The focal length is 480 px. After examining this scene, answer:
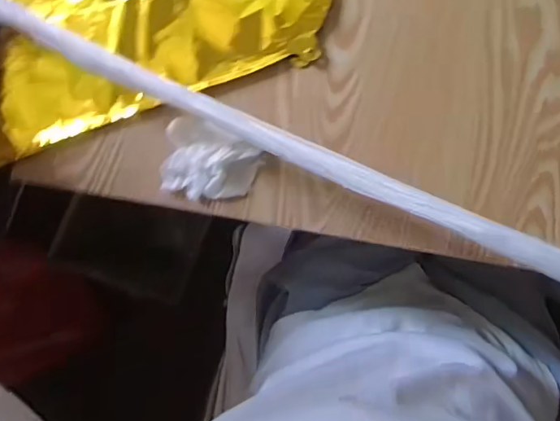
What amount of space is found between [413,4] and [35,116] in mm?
348

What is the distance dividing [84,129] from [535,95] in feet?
1.302

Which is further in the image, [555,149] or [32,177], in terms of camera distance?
[32,177]

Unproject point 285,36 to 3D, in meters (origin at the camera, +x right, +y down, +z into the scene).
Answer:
(0.006, -0.155, 0.406)

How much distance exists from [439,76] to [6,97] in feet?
1.260

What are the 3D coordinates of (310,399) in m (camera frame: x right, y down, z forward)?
(0.024, 0.128, 0.359)

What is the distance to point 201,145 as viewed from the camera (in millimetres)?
406

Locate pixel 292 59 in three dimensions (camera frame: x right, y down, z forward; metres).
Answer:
(0.012, -0.135, 0.409)

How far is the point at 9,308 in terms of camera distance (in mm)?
867

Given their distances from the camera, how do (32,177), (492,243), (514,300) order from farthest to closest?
(514,300) > (32,177) > (492,243)

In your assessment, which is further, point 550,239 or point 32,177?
point 32,177

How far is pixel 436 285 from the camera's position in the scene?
1.819 feet

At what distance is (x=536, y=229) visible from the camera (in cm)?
38.6

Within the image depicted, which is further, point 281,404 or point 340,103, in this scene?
point 340,103

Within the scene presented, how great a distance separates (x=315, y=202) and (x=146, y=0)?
0.233 metres

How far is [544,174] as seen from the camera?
1.265 feet

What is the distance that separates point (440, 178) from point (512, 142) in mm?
72

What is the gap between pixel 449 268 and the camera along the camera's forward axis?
0.554 m

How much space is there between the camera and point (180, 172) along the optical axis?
412 millimetres

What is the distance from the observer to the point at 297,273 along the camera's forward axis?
0.572 metres

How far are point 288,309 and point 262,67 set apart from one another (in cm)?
28.6

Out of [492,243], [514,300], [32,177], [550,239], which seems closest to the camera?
[492,243]

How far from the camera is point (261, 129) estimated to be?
1.165 ft
